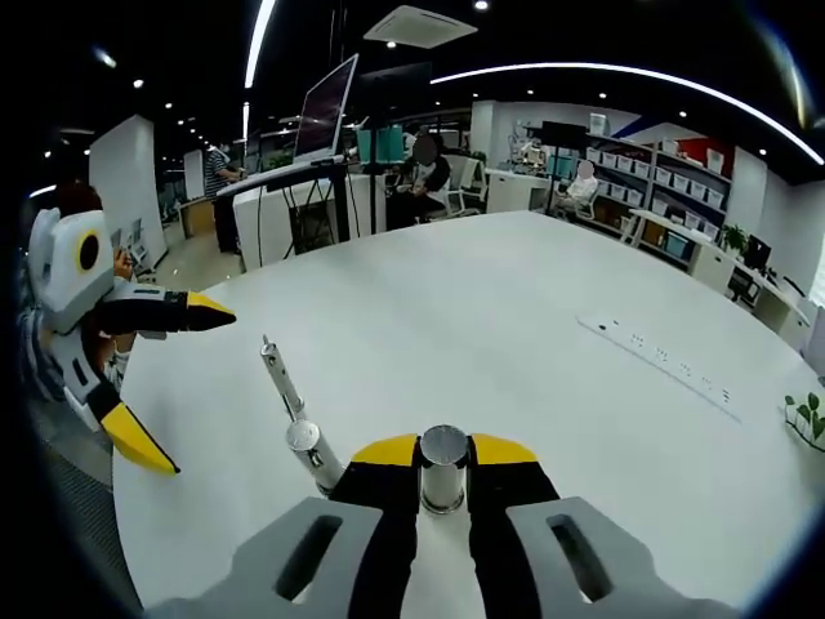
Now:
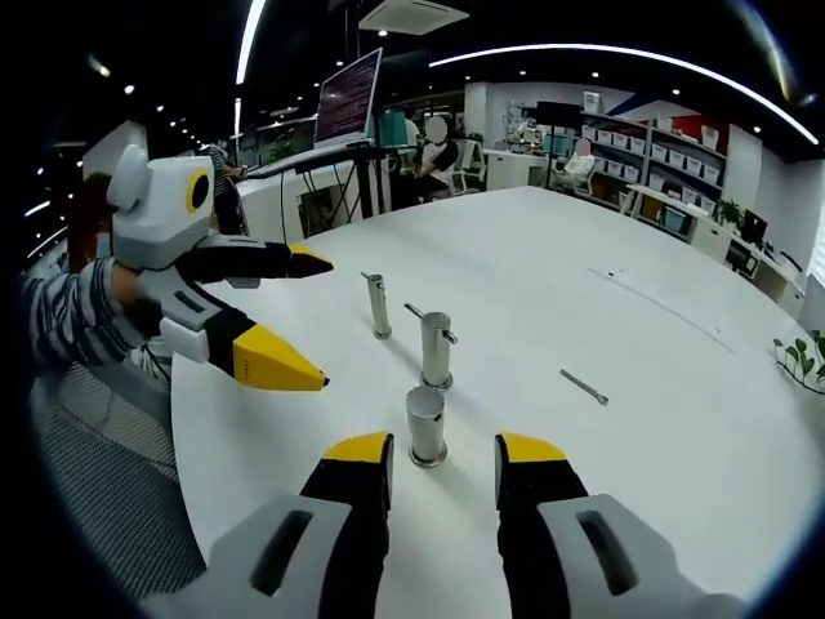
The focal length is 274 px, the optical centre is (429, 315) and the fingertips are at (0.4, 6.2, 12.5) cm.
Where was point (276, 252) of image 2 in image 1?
[176, 304]
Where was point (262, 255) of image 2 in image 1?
[162, 309]
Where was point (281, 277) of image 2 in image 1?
[183, 331]
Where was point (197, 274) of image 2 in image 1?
[105, 328]
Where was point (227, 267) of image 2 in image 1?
[128, 323]
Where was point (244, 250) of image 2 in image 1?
[145, 303]
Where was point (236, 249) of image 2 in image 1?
[138, 302]
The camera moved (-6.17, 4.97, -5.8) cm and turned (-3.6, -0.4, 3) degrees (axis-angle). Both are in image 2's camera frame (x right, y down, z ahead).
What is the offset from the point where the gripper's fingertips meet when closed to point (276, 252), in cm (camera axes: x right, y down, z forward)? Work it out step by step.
Match in image 1: (176, 304)
Lens distortion: too large to triangulate
Depth by eye ≈ 19.9 cm
Right of the camera ≈ -12.8 cm
Down from the camera ≈ -5.3 cm
From the fingertips = (right, down, depth) − fingertips = (-12.8, -5.3, 19.9) − (0.4, 6.2, 12.5) = (-13.2, -11.5, 7.4) cm
Between the fingers? no
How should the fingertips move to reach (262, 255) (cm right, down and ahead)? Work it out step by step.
Match in image 1: (162, 309)
Lens distortion: too large to triangulate
Depth by eye ≈ 19.1 cm
Right of the camera ≈ -13.8 cm
Down from the camera ≈ -4.9 cm
From the fingertips = (right, down, depth) − fingertips = (-13.8, -4.9, 19.1) − (0.4, 6.2, 12.5) = (-14.2, -11.1, 6.6) cm
Between the fingers? no
